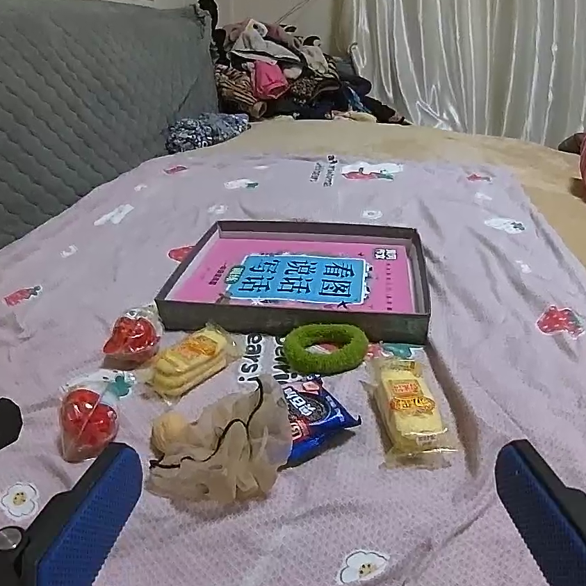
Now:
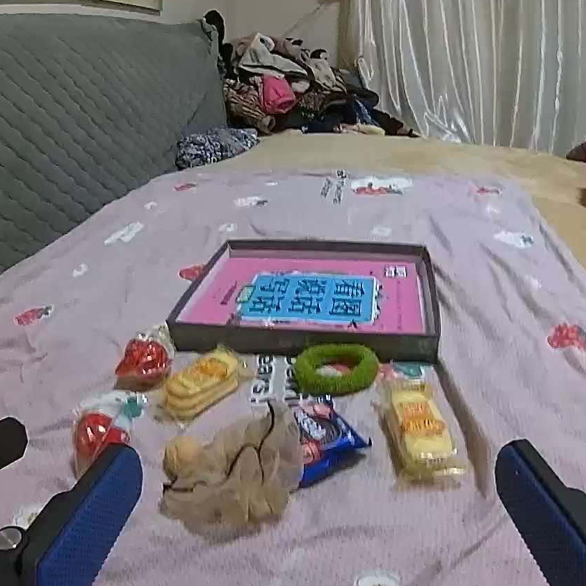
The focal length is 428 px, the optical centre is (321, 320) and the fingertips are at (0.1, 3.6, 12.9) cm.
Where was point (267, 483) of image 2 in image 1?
[255, 460]
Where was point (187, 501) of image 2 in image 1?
[173, 477]
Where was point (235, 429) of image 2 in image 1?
[223, 405]
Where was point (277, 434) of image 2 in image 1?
[266, 411]
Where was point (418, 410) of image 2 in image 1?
[407, 389]
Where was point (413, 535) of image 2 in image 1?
[403, 514]
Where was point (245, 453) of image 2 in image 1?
[233, 429]
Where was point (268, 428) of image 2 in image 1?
[257, 404]
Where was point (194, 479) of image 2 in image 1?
[181, 455]
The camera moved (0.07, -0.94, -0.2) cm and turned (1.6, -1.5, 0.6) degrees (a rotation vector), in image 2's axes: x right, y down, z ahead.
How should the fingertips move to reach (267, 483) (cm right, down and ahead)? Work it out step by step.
In image 1: (255, 460)
Lens distortion: too large to triangulate
Estimated depth ~ 25.8 cm
Right of the camera ~ -3.5 cm
Down from the camera ~ 10.4 cm
Offset = (right, down, depth) - fingertips = (-3.5, 10.4, 25.8) - (0.1, 3.6, 12.9) = (-3.6, 6.8, 12.9) cm
Would closing now pinch that exact spot? no
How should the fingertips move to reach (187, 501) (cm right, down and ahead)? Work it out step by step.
In image 1: (173, 477)
Lens distortion: too large to triangulate
Estimated depth ~ 25.4 cm
Right of the camera ~ -8.8 cm
Down from the camera ~ 11.9 cm
Offset = (right, down, depth) - fingertips = (-8.8, 11.9, 25.4) - (0.1, 3.6, 12.9) = (-8.9, 8.3, 12.5) cm
Would closing now pinch that exact spot? no
